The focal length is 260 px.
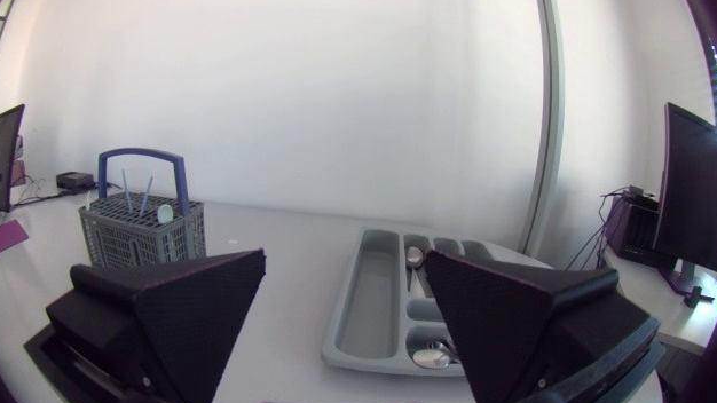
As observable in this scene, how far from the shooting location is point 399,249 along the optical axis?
0.487 m

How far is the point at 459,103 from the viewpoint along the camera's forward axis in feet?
2.473

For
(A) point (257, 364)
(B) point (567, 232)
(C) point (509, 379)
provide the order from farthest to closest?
(B) point (567, 232) → (A) point (257, 364) → (C) point (509, 379)

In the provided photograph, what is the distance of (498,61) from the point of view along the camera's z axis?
2.354 feet

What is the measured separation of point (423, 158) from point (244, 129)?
0.572 meters

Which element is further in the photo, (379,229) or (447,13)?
(447,13)

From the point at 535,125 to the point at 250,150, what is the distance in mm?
1011

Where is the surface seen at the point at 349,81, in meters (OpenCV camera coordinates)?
(-0.024, -0.359, 0.725)

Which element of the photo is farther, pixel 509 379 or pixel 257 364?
pixel 257 364

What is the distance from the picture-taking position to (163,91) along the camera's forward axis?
2.246ft

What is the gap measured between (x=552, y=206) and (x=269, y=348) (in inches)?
43.11

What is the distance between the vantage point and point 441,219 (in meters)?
0.847

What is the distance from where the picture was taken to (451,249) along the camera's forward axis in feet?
1.763

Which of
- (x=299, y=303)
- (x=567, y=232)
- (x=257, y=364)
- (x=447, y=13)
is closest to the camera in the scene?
(x=257, y=364)

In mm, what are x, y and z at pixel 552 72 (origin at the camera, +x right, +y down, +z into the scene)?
(543, -345, 504)

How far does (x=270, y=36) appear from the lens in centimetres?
67.1

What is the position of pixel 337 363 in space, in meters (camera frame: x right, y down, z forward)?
(-0.020, 0.171, 0.235)

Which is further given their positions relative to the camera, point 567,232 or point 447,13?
point 567,232

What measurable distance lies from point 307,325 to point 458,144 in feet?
2.306

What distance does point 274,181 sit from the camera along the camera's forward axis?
2.591ft

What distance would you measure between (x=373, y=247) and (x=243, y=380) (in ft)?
1.319

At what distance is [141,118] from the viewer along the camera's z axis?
701 millimetres

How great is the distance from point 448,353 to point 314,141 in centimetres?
66.9
